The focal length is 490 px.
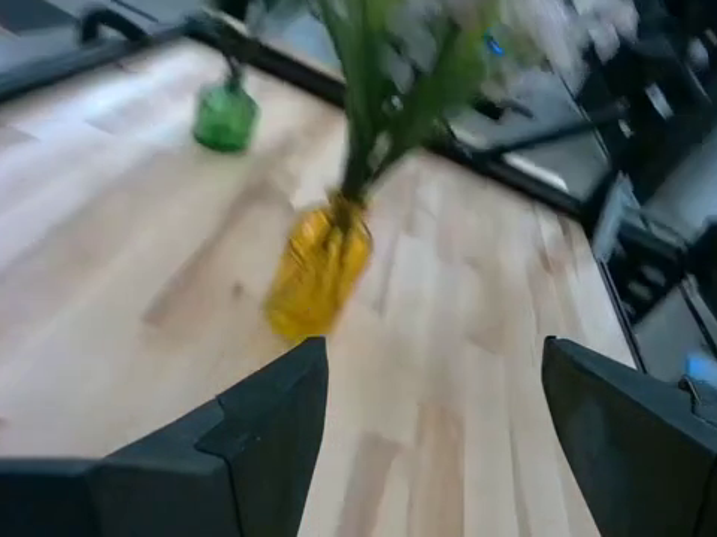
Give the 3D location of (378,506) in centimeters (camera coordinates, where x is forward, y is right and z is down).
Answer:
(32.0, 1.4, 15.9)

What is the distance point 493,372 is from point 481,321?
0.222 ft

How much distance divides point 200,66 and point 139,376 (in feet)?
1.690

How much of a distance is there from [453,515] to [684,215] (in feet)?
12.853

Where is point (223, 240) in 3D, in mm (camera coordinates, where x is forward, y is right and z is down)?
(455, -123, -25)

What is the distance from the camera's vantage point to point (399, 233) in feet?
1.900

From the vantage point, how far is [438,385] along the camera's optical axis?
1.372ft

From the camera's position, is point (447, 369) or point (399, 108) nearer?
point (399, 108)

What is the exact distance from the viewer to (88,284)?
0.367m

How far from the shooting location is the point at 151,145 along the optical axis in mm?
519

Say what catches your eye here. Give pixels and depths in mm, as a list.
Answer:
- yellow vase (314, 276): 355 mm

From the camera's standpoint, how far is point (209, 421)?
68mm

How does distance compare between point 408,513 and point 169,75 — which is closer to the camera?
point 408,513

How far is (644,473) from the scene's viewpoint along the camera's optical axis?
67mm

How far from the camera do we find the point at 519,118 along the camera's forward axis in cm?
105.5

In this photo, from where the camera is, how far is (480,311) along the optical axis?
1.712ft

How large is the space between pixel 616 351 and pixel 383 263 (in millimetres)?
308

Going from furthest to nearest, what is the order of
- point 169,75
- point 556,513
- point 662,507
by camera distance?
point 169,75 → point 556,513 → point 662,507
